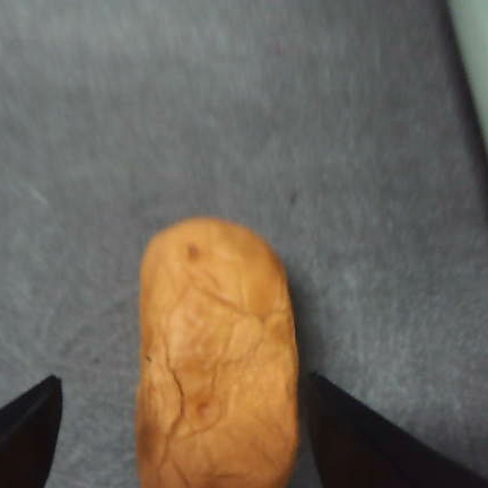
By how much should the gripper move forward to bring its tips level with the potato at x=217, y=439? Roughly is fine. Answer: about 1 cm
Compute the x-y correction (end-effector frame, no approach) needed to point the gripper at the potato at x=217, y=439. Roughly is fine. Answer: right 1 cm and down 2 cm
